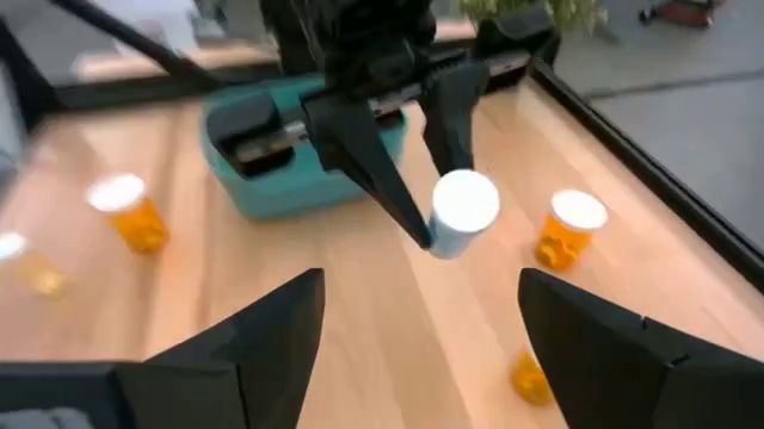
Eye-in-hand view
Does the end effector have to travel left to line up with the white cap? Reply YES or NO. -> NO
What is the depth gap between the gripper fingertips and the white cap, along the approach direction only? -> 0.051 m
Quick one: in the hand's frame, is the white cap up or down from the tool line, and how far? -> Up by 0.006 m
